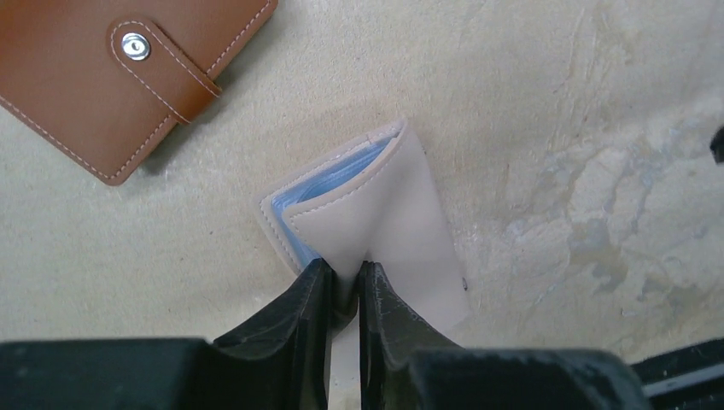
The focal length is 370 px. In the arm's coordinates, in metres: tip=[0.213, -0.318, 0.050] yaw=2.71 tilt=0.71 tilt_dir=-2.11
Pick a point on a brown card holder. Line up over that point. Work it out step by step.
Brown card holder: at (112, 64)
Where the gripper would land: (347, 268)
Gap right in the picture ≈ -0.091 m
Gap up in the picture ≈ 0.079 m
Picture right, in the arm's axes = (cos(yaw), sin(yaw)) = (cos(2.71), sin(2.71)) = (-0.908, 0.418)
Picture up, in the arm's axes = (-sin(yaw), cos(yaw)) = (-0.418, -0.908)
Move = gap right × picture right + gap up × picture up = -0.091 × (-0.908, 0.418) + 0.079 × (-0.418, -0.908) = (0.050, -0.110) m
Goal = tip + move = (0.213, -0.318) + (0.050, -0.110) = (0.263, -0.428) m
Length of the move = √(0.050² + (-0.110)²) = 0.121 m
Already lined up (within 0.02 m)? 0.121 ≥ 0.02, so no
